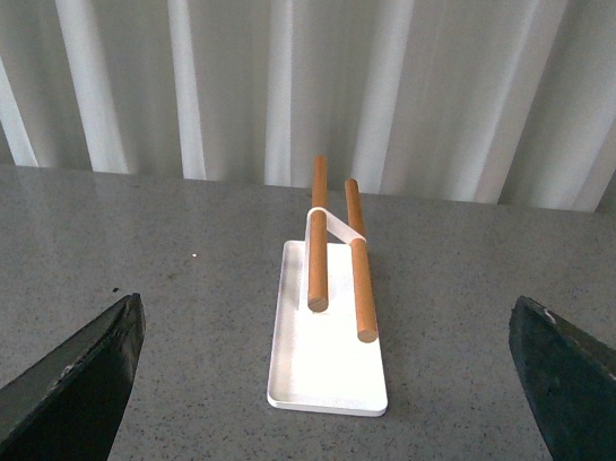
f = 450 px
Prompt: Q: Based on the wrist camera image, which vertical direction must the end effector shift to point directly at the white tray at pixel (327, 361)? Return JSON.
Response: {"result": "down"}

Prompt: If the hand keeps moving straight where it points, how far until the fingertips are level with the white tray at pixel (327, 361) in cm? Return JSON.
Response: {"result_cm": 23.5}

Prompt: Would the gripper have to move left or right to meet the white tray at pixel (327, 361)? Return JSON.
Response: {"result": "right"}

